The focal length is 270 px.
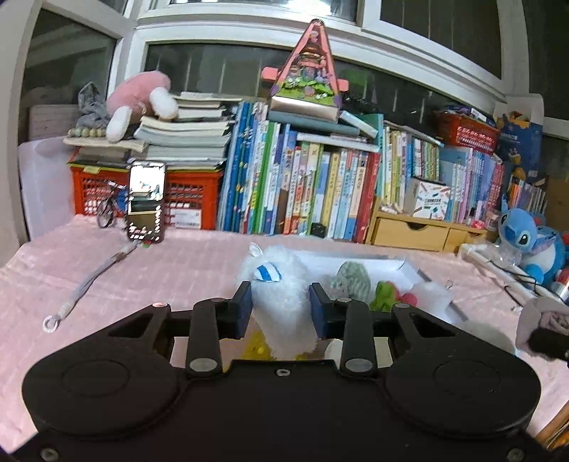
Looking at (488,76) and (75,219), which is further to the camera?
(488,76)

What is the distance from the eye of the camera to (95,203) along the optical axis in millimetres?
514

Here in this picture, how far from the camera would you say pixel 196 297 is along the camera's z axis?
35.1 centimetres

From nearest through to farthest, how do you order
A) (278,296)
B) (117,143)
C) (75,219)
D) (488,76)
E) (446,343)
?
(446,343), (278,296), (117,143), (75,219), (488,76)

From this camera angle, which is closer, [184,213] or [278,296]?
[278,296]

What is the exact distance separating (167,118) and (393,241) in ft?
1.96

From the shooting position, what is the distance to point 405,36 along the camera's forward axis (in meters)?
0.59

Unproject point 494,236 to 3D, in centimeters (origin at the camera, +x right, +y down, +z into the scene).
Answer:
(67.0, 3.9, 64.5)

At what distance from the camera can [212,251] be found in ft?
1.60

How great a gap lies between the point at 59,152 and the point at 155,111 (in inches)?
9.95

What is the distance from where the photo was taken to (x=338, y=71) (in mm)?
705

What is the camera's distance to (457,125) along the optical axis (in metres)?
0.62

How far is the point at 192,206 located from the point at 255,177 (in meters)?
0.15

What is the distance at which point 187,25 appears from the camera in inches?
23.10

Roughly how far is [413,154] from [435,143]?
8.2cm

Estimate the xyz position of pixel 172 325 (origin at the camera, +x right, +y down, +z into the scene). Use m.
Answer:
(-0.040, 0.037, 0.086)

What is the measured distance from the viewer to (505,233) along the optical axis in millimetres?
568

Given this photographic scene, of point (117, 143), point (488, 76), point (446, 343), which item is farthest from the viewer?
point (488, 76)

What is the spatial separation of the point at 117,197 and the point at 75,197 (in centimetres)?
13.8

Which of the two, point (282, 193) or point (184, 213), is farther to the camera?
point (282, 193)

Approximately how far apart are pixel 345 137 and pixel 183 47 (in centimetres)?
58.7

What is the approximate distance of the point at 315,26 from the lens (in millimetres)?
533

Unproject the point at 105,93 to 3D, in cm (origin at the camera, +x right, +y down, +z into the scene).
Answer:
(-51.4, -37.6, 57.1)
